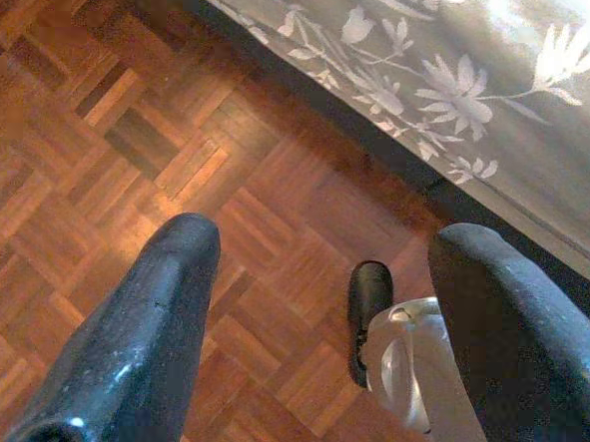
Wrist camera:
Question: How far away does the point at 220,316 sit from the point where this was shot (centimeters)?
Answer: about 69.3 centimeters

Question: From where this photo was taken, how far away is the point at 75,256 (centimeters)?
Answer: about 70.8 centimeters

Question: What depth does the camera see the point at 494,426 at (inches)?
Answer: about 2.9 inches

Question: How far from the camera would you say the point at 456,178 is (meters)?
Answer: about 0.484 meters

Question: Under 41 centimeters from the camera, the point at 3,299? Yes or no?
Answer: no

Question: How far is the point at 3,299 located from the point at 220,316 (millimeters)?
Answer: about 388 millimeters

